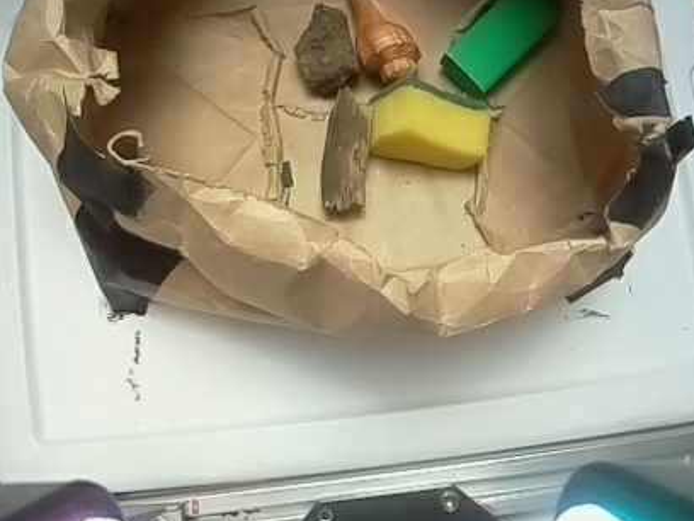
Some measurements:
[request] Looking at this photo, is the brown paper basin located at (x=38, y=63) or the dark rough rock located at (x=327, y=50) farther from where the picture was taken? Format: JSON
[reply] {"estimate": "dark rough rock"}
[request] For this image, is the camera closer to the surface at (x=630, y=240) or not, when compared with the green block located at (x=504, y=36)? Format: JSON
[reply] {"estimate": true}
[request] How far is the surface at (x=613, y=210) from where the picture was taken? I need it in millimetres. No need to be exact. Format: JSON
[reply] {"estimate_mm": 190}
[request] Not the pixel distance, the real one: how far is the white lid located at (x=320, y=395) from the green block located at (x=504, y=36)? I need it in millimetres. No need to be exact. Format: JSON
[reply] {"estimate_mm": 206}
[request] Estimate depth: the yellow sponge located at (x=429, y=128). I need it in millimetres. No need to be exact. Format: JSON
[reply] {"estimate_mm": 281}
[request] Measure how far the brown paper basin located at (x=38, y=63) and the dark rough rock located at (x=327, y=50) are from each other. I need it in millimetres. No need to be exact. Format: JSON
[reply] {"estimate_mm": 145}
[request] Depth of the surface at (x=266, y=484) from the viewer? I need it in millimetres. No need to be exact. Format: JSON
[reply] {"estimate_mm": 268}
[request] How far is the surface at (x=427, y=474) from me, looking through this camera? I need it in millimetres. No need to be exact. Format: JSON
[reply] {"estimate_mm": 270}
